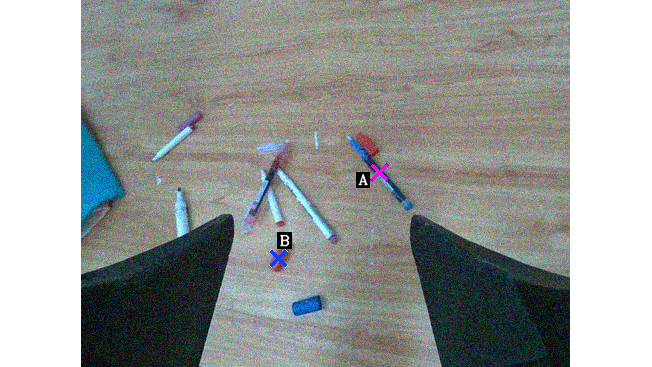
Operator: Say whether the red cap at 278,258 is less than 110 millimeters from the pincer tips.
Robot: No.
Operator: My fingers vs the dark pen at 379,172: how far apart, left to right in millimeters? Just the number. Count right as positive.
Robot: 72
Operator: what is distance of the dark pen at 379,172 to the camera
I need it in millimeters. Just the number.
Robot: 352
